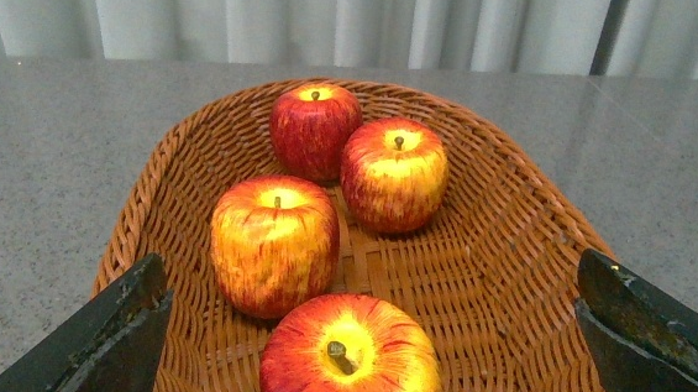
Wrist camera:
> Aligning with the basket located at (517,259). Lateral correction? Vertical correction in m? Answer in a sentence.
Move the gripper 0.105 m right and 0.123 m down.
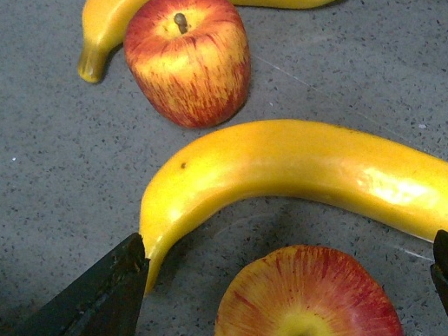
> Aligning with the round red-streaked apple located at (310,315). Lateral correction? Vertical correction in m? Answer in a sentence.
Move the gripper 0.011 m right and 0.031 m down.
